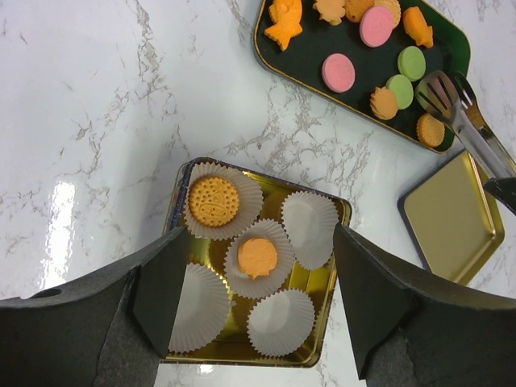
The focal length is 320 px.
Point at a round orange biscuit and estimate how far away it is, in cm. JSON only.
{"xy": [214, 199], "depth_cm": 30.0}
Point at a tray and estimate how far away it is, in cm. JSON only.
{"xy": [321, 39], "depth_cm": 36.4}
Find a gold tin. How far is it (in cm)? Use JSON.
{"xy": [452, 218], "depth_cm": 47.0}
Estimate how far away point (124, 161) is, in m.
0.284
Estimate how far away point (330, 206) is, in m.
0.333
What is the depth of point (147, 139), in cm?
29.2
